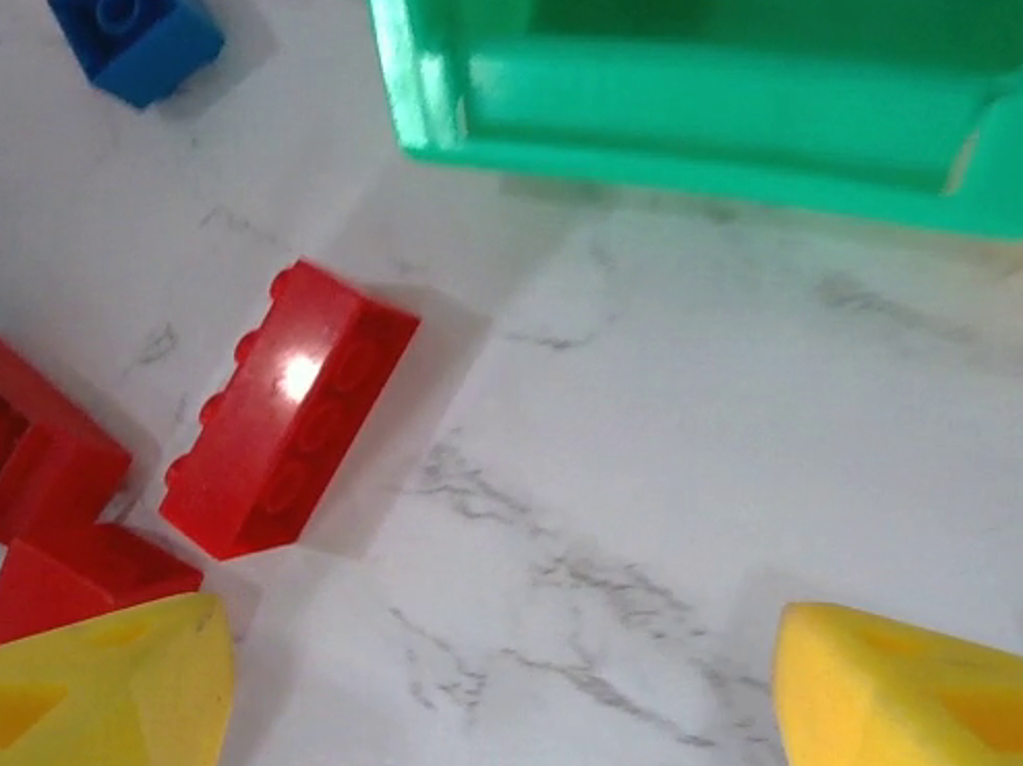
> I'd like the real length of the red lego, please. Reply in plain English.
0.063 m.
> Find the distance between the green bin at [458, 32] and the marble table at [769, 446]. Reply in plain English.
approx 0.105 m
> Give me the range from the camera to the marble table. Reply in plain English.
That's 0.171 m.
